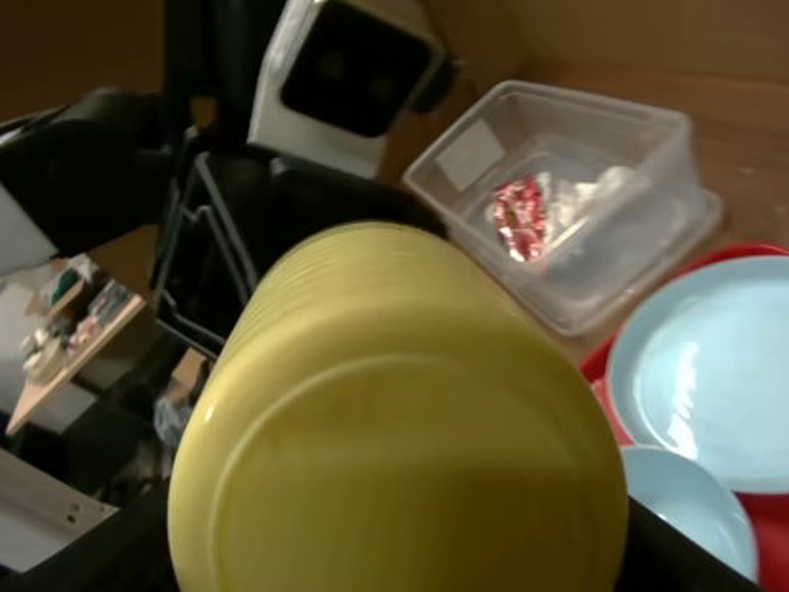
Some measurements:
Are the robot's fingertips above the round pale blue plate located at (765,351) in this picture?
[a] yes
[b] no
[b]
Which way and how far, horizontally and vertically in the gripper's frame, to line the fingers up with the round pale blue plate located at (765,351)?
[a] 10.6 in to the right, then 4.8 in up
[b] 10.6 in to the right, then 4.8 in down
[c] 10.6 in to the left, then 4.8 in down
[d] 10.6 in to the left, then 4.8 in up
[b]
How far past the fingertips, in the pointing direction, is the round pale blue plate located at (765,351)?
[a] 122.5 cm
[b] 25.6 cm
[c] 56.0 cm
[b]
